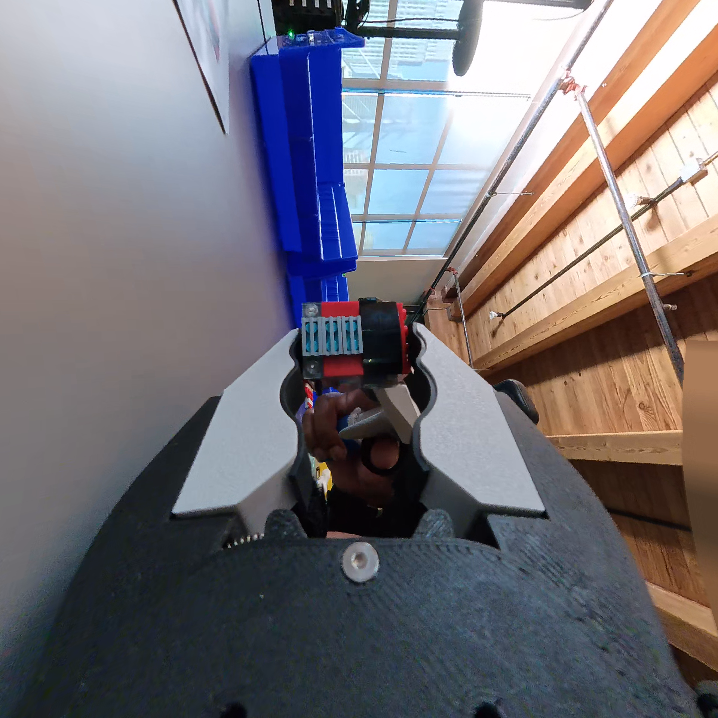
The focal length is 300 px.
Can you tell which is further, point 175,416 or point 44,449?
point 175,416

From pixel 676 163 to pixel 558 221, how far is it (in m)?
1.059

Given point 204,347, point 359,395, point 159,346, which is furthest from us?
point 359,395

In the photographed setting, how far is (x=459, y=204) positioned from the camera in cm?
383.6

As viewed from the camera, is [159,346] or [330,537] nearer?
[159,346]

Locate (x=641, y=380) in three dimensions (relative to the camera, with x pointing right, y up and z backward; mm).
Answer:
(2363, -180, -2516)

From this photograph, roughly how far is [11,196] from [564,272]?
4014 millimetres

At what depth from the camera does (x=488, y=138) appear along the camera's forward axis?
301.6cm

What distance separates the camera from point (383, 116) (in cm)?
276.9

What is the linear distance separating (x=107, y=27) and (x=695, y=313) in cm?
317.0

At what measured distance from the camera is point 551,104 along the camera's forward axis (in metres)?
2.628

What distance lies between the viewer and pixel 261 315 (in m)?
0.263

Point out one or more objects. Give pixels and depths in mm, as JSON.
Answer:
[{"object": "lego model", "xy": [349, 341], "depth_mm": 122}]

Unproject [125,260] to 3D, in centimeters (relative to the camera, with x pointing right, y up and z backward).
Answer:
(-6.7, 2.8, -8.7)

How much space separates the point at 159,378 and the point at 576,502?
12.1 centimetres

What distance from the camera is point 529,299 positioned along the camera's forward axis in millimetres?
3866

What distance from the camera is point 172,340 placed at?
110mm

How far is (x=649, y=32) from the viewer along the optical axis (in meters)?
2.066
